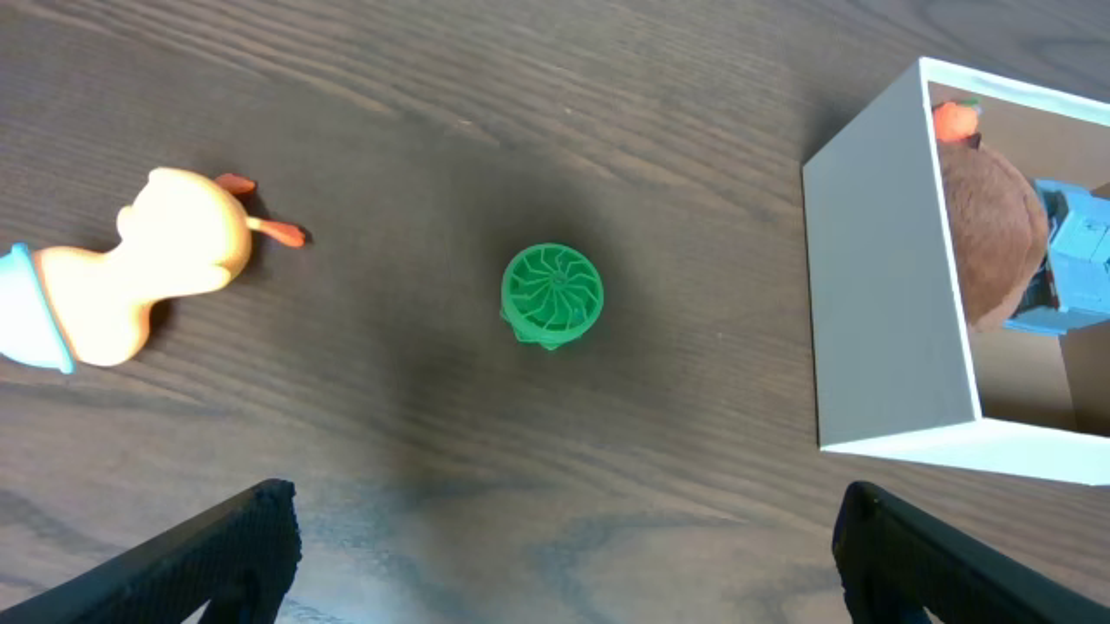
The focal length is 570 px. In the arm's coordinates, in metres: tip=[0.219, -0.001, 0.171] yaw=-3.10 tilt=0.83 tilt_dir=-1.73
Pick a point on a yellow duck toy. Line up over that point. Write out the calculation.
Yellow duck toy: pixel (78, 295)
Spot straight below the gripper: (472, 517)
Gap right in the image ≈ -0.166 m
Gap up in the image ≈ 0.081 m
Image right, in the arm's axes = (cos(yaw), sin(yaw)) = (cos(-3.10), sin(-3.10)) = (-0.999, -0.042)
Image up, in the arm's axes = (-sin(yaw), cos(yaw)) = (0.042, -0.999)
Move = gap right × image right + gap up × image up = -0.166 × (-0.999, -0.042) + 0.081 × (0.042, -0.999) = (0.169, -0.074) m
New position = tip + move = (0.219, -0.001) + (0.169, -0.074) = (0.388, -0.075) m
Distance to move = √(0.169² + (-0.074)²) = 0.184 m
Lined up before the move (within 0.02 m)? 0.184 ≥ 0.02, so no
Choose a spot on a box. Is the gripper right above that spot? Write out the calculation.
Box: pixel (942, 396)
Spot straight below the gripper: (472, 517)
Gap right in the image ≈ 0.185 m
Gap up in the image ≈ 0.048 m
Image right, in the arm's axes = (cos(yaw), sin(yaw)) = (cos(-3.10), sin(-3.10)) = (-0.999, -0.042)
Image up, in the arm's axes = (-sin(yaw), cos(yaw)) = (0.042, -0.999)
Move = gap right × image right + gap up × image up = 0.185 × (-0.999, -0.042) + 0.048 × (0.042, -0.999) = (-0.183, -0.056) m
New position = tip + move = (0.219, -0.001) + (-0.183, -0.056) = (0.036, -0.057) m
Distance to move = √((-0.183)² + (-0.056)²) = 0.191 m
Lined up (within 0.02 m)? 0.191 ≥ 0.02, so no
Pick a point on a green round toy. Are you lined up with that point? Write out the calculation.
Green round toy: pixel (552, 295)
Spot straight below the gripper: (472, 517)
Gap right in the image ≈ 0.031 m
Gap up in the image ≈ 0.103 m
Image right, in the arm's axes = (cos(yaw), sin(yaw)) = (cos(-3.10), sin(-3.10)) = (-0.999, -0.042)
Image up, in the arm's axes = (-sin(yaw), cos(yaw)) = (0.042, -0.999)
Move = gap right × image right + gap up × image up = 0.031 × (-0.999, -0.042) + 0.103 × (0.042, -0.999) = (-0.027, -0.104) m
New position = tip + move = (0.219, -0.001) + (-0.027, -0.104) = (0.192, -0.105) m
Distance to move = √((-0.027)² + (-0.104)²) = 0.107 m
Lined up (within 0.02 m)? 0.107 ≥ 0.02, so no
